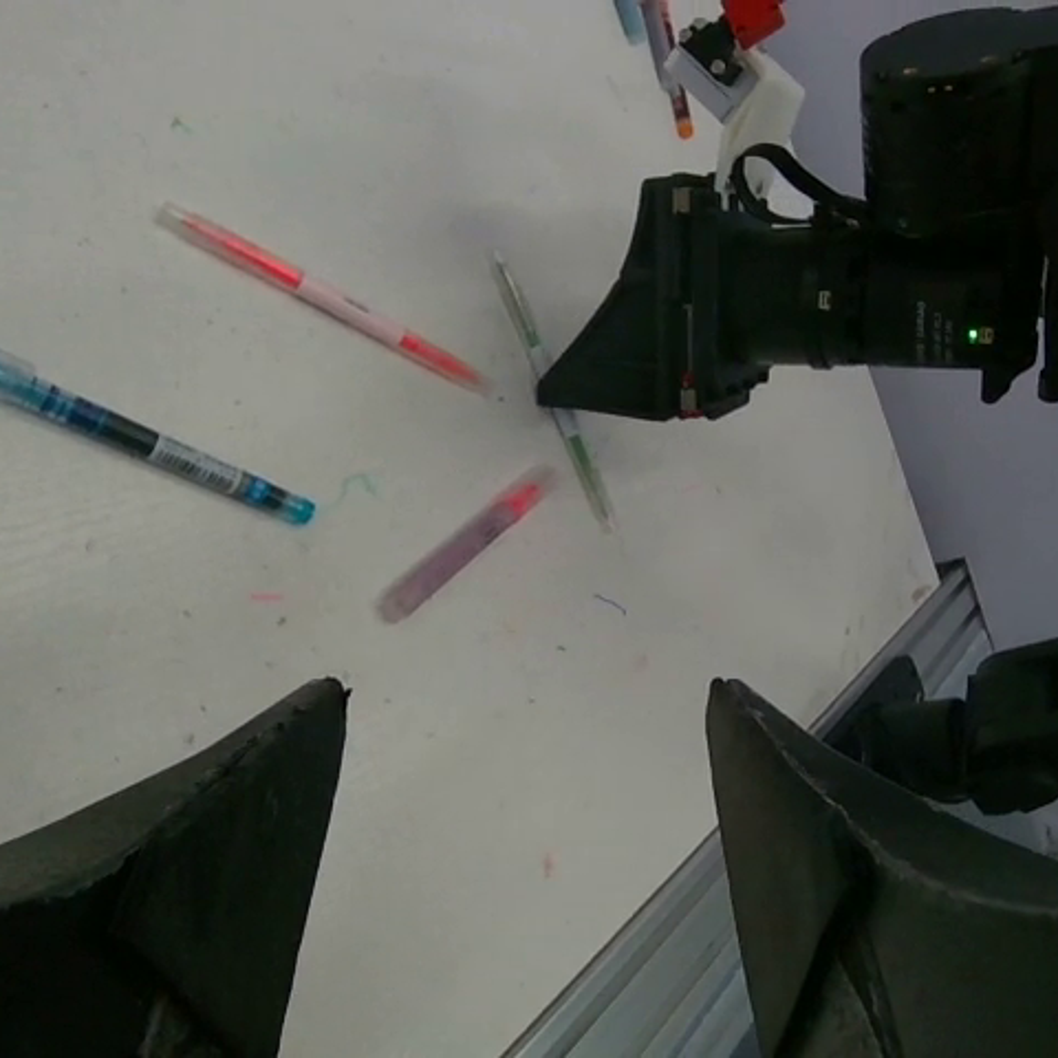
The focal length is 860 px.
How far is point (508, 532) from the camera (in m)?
0.392
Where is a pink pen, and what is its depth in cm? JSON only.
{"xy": [232, 247], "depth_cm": 31.5}
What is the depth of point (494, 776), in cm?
35.6
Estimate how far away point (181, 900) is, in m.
0.082
